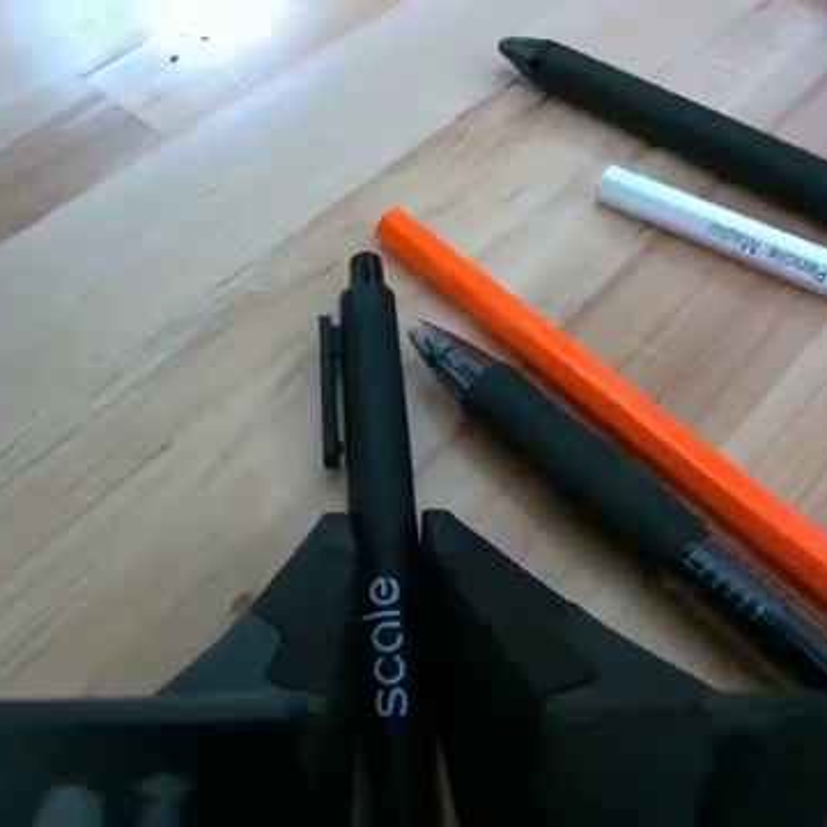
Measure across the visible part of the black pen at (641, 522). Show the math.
Actual span ≈ 1.1 cm
Endpoints: (620, 547), (668, 492)
Span in pixels = √((668 - 620)² + (547 - 492)²) = 73 px
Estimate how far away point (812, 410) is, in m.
0.114
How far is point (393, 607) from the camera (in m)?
0.094
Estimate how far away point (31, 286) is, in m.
0.145
